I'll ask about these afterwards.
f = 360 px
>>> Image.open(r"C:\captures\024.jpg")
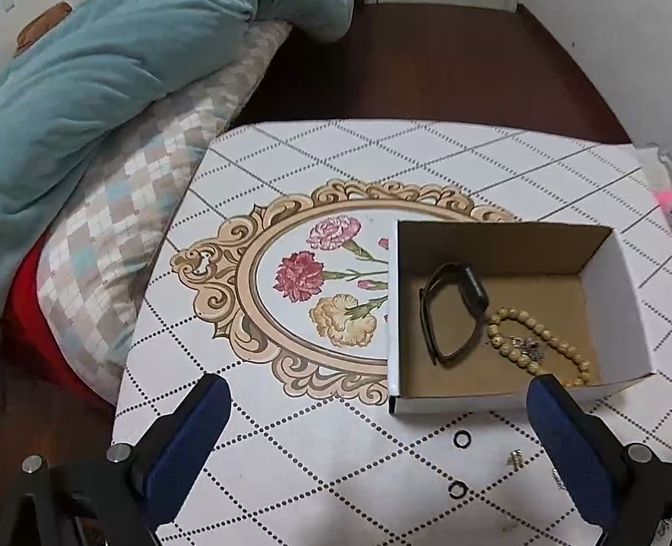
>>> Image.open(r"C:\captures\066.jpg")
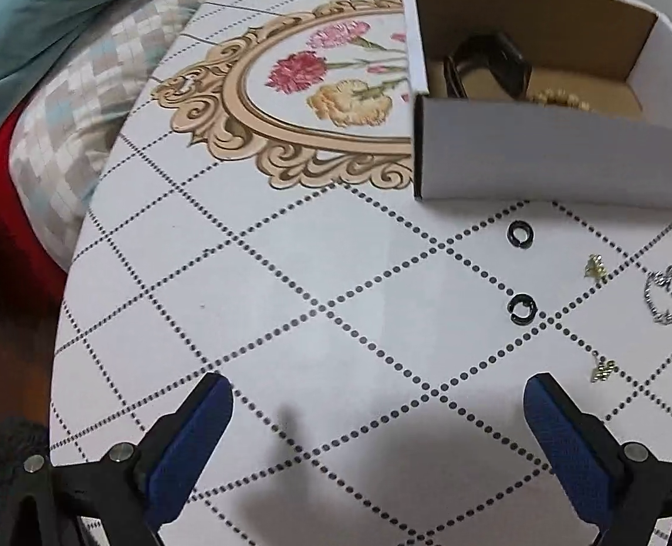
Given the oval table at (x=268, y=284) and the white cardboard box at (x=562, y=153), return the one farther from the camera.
The oval table.
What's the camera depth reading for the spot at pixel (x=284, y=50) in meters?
Approximately 0.24 m.
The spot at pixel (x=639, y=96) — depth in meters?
Approximately 0.17 m.
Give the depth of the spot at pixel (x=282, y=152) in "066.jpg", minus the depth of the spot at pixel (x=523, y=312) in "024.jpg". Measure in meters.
-0.05 m.
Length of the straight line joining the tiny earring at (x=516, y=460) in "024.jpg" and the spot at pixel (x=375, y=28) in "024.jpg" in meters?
Approximately 1.88 m.
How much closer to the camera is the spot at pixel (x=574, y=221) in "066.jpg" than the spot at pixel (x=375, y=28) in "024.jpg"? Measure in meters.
1.34 m.
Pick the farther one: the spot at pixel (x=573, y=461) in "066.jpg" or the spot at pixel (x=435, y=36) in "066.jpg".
The spot at pixel (x=435, y=36) in "066.jpg".
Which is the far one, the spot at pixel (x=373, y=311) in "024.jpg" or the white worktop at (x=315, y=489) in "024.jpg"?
The spot at pixel (x=373, y=311) in "024.jpg".
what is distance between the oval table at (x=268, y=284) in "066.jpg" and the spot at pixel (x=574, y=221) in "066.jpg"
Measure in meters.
Approximately 0.16 m.
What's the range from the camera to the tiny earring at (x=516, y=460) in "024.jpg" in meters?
Approximately 0.21 m.
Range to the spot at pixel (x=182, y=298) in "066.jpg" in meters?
Approximately 0.18 m.
